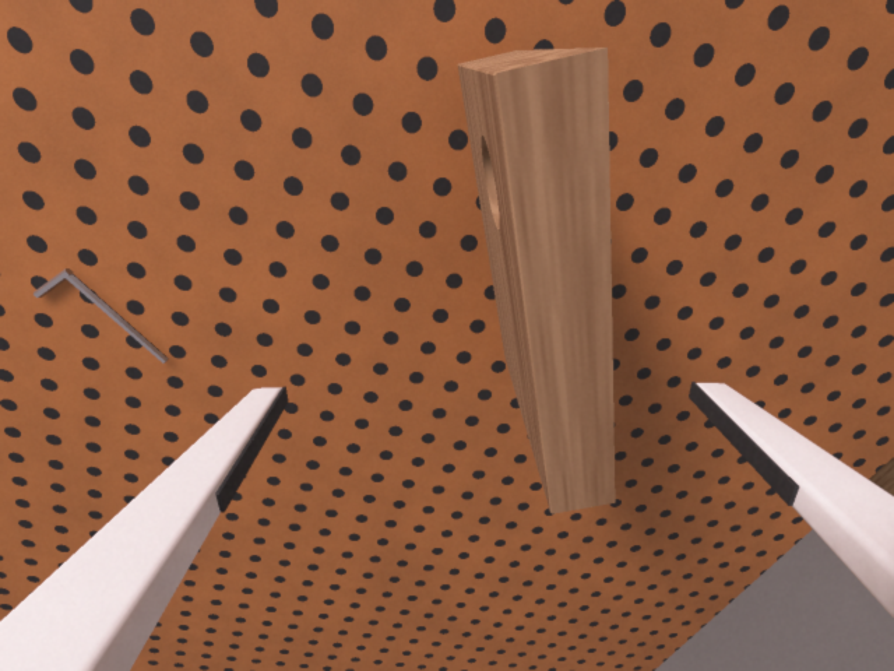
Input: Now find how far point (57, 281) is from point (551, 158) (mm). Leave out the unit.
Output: 255
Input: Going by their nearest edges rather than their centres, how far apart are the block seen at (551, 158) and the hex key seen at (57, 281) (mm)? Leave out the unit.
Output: 189
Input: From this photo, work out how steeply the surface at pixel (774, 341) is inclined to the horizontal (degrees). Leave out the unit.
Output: 0
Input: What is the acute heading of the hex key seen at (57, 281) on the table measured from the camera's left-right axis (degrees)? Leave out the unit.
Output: 59
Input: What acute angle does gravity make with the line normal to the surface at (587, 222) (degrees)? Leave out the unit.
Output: 0
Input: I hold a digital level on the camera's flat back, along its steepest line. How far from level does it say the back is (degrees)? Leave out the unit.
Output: 31
